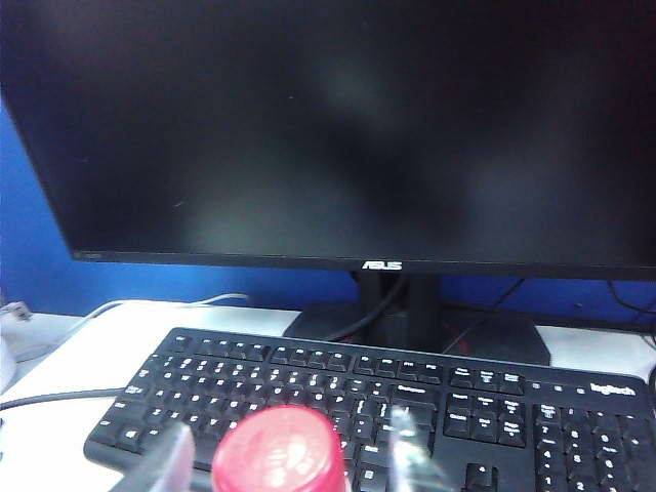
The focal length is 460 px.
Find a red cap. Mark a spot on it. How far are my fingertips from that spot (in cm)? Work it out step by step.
Where the fingertips would meet: pixel (290, 426), depth ≈ 9.6 cm
Red cap: pixel (281, 450), depth ≈ 11.1 cm
Forward = object depth - fingertip depth = 11.1 - 9.6 = 1.5 cm
Right of the fingertips ≈ -0.4 cm
Down from the fingertips ≈ 1.2 cm
Straight-line distance = sqrt(forward^2 + right^2 + down^2) = sqrt(1.5^2 + (-0.4)^2 + 1.2^2) = 2.0 cm
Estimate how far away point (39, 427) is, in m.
0.44
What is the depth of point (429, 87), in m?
0.29
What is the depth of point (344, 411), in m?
0.38
